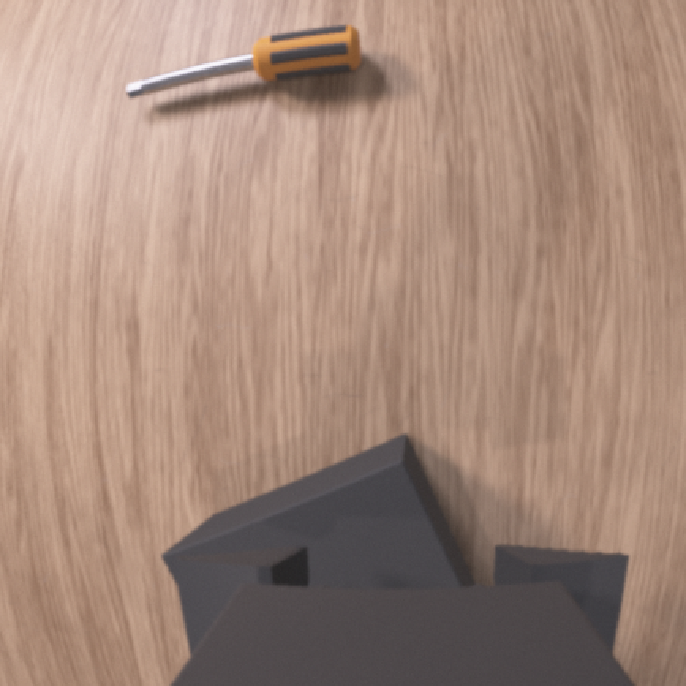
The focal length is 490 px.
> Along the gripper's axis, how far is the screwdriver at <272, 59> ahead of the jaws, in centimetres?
About 5.4cm.
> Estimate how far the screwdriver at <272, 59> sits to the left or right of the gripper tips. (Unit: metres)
Should be 0.062m to the left.
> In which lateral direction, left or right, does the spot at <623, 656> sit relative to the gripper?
Right, that's it.
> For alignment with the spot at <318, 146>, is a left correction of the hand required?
yes
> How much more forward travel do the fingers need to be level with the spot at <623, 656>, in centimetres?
7.3cm.
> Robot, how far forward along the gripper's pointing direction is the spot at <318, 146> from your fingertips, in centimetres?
7.7cm more.
